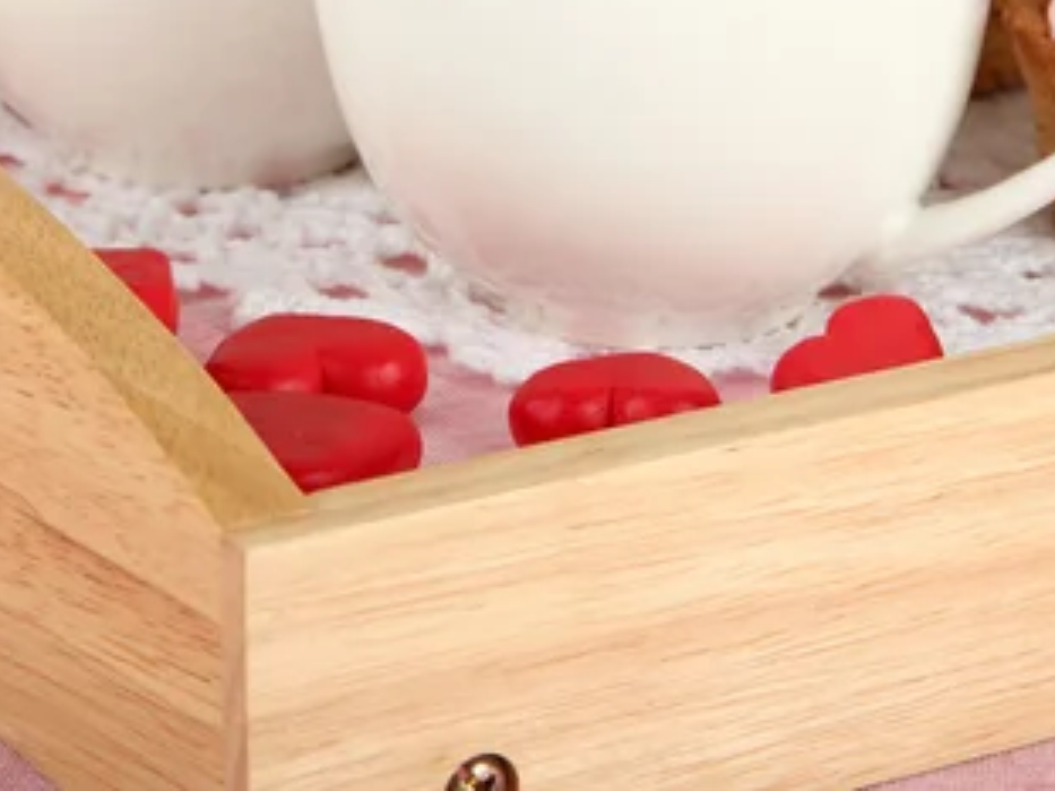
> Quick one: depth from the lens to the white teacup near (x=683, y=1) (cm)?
65.4 cm
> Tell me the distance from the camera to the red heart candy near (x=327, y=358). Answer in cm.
67.4 cm
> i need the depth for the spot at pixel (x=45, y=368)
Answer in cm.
60.9 cm
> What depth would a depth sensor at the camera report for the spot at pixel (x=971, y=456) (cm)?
61.6 cm
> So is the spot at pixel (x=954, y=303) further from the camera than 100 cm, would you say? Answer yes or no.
No
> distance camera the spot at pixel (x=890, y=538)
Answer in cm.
61.4 cm
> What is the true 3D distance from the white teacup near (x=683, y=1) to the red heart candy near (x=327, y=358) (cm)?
7.2 cm
